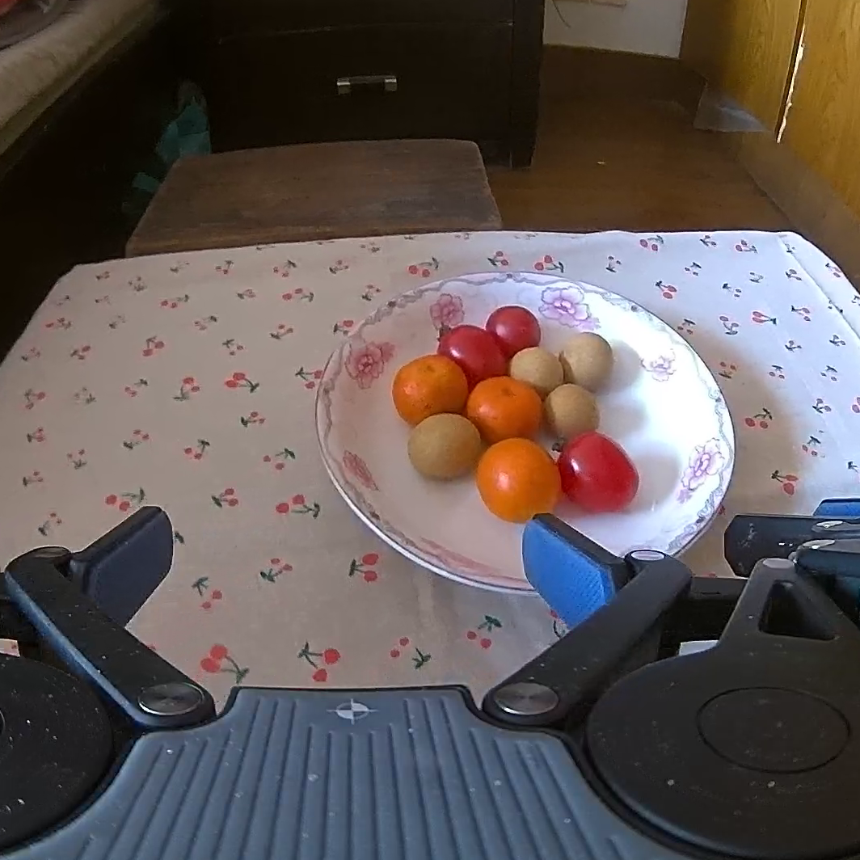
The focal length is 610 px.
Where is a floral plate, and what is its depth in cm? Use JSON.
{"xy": [660, 401], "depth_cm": 26.6}
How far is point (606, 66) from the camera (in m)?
1.15
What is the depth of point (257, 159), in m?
0.51
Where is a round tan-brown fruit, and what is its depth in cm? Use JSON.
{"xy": [444, 445], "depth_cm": 24.5}
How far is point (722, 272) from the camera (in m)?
0.35
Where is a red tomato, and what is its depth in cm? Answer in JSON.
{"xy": [597, 474], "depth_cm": 22.5}
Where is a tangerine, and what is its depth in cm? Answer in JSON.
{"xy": [516, 478], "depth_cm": 22.4}
